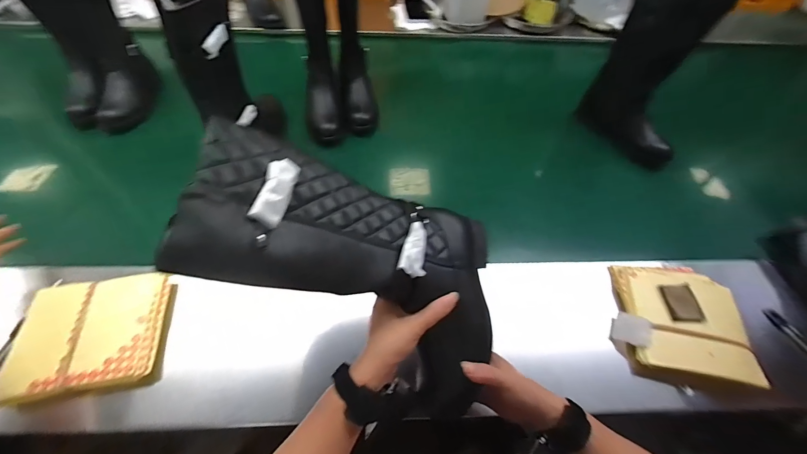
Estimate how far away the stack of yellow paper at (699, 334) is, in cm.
56.6
